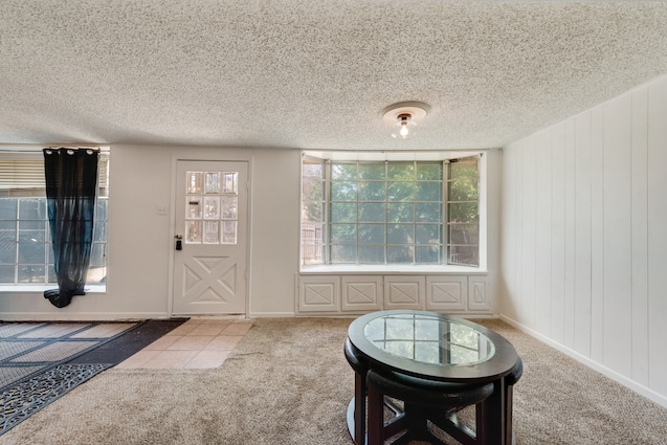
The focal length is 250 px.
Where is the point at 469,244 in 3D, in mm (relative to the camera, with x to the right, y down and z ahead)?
(1898, 304, 3451)

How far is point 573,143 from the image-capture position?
229 centimetres

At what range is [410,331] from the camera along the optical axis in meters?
1.66

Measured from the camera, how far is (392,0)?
44.7 inches

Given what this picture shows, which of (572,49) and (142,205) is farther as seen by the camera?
(142,205)

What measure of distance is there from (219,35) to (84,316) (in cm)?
373

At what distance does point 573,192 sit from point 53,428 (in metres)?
4.17

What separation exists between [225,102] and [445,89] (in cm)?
173

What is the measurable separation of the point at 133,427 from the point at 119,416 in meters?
0.18

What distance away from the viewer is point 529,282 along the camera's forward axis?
109 inches

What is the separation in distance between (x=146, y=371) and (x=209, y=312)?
1200 millimetres

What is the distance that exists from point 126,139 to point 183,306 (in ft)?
7.09

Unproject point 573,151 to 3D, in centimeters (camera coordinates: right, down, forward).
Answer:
(222, -66, 229)

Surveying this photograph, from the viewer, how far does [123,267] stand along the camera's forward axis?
3.13 metres

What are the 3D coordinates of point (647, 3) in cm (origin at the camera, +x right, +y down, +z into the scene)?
(143, -100, 113)

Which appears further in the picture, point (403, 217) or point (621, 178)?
point (403, 217)

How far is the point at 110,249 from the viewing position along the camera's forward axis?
10.2 feet

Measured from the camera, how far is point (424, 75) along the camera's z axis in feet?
5.44

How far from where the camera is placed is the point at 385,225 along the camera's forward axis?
146 inches

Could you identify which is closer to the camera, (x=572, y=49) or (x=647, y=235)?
(x=572, y=49)

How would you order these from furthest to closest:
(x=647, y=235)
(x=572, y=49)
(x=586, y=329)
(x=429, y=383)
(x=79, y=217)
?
(x=79, y=217), (x=586, y=329), (x=647, y=235), (x=572, y=49), (x=429, y=383)

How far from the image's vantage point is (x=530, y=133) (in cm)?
272

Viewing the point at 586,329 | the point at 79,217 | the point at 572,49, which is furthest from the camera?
the point at 79,217
